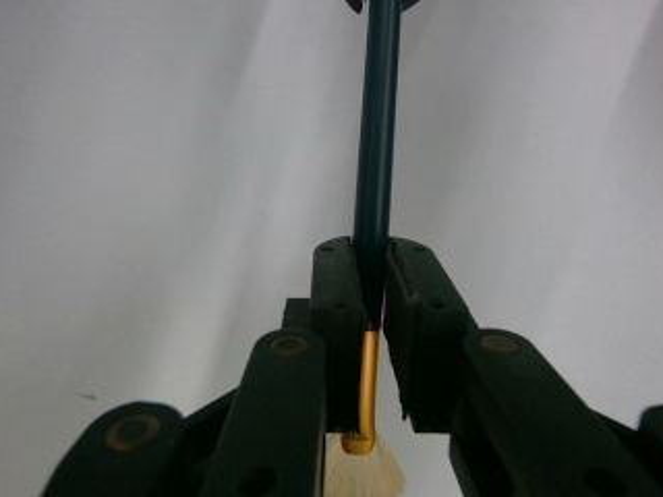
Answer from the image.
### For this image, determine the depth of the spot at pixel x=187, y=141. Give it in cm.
14.3 centimetres

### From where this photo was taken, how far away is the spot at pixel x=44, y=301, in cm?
14.0 centimetres

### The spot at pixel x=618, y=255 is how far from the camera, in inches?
7.8 inches

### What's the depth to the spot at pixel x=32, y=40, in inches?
5.0 inches

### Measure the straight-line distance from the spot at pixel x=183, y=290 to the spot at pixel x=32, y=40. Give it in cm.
8.5 centimetres

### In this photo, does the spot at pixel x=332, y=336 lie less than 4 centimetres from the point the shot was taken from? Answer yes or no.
No

